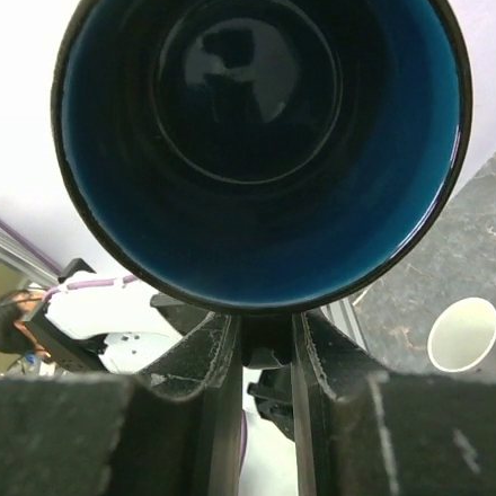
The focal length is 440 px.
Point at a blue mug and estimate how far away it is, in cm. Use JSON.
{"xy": [260, 117], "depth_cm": 13.9}
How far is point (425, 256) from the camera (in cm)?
63.0
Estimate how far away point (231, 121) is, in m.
0.139
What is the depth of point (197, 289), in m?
0.104
